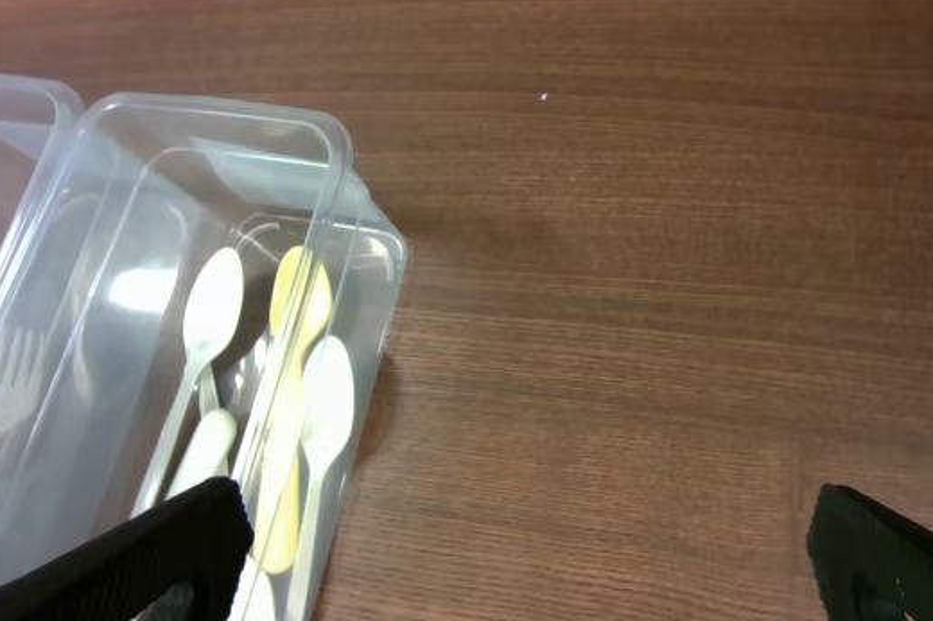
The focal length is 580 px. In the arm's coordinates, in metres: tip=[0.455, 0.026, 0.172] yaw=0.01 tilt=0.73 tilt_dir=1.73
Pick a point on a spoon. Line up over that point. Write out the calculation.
Spoon: at (219, 286)
Going straight down, the gripper lands at: (581, 486)
Gap right in the image ≈ -0.187 m
Gap up in the image ≈ 0.099 m
Image right, in the arm's axes = (cos(yaw), sin(yaw)) = (cos(0.01), sin(0.01)) = (1.000, 0.010)
Image up, in the arm's axes = (-sin(yaw), cos(yaw)) = (-0.010, 1.000)
Move = gap right × image right + gap up × image up = -0.187 × (1.000, 0.010) + 0.099 × (-0.010, 1.000) = (-0.188, 0.097) m
Goal = tip + move = (0.455, 0.026) + (-0.188, 0.097) = (0.267, 0.123) m
Distance to move = √((-0.188)² + 0.097²) = 0.212 m
Lined up before the move (within 0.02 m)? 0.212 ≥ 0.02, so no
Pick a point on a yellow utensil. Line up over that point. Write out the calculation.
Yellow utensil: at (275, 530)
Going straight down, the gripper lands at: (581, 486)
Gap right in the image ≈ -0.143 m
Gap up in the image ≈ -0.021 m
Image right, in the arm's axes = (cos(yaw), sin(yaw)) = (cos(0.01), sin(0.01)) = (1.000, 0.010)
Image up, in the arm's axes = (-sin(yaw), cos(yaw)) = (-0.010, 1.000)
Move = gap right × image right + gap up × image up = -0.143 × (1.000, 0.010) + (-0.021) × (-0.010, 1.000) = (-0.143, -0.022) m
Goal = tip + move = (0.455, 0.026) + (-0.143, -0.022) = (0.312, 0.004) m
Distance to move = √((-0.143)² + (-0.022)²) = 0.145 m
Lined up before the move (within 0.02 m)? 0.145 ≥ 0.02, so no
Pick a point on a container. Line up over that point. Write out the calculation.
Container: at (171, 178)
Going straight down, the gripper lands at: (581, 486)
Gap right in the image ≈ -0.202 m
Gap up in the image ≈ 0.147 m
Image right, in the arm's axes = (cos(yaw), sin(yaw)) = (cos(0.01), sin(0.01)) = (1.000, 0.010)
Image up, in the arm's axes = (-sin(yaw), cos(yaw)) = (-0.010, 1.000)
Move = gap right × image right + gap up × image up = -0.202 × (1.000, 0.010) + 0.147 × (-0.010, 1.000) = (-0.203, 0.145) m
Goal = tip + move = (0.455, 0.026) + (-0.203, 0.145) = (0.252, 0.171) m
Distance to move = √((-0.203)² + 0.145²) = 0.249 m
Lined up before the move (within 0.02 m)? 0.249 ≥ 0.02, so no
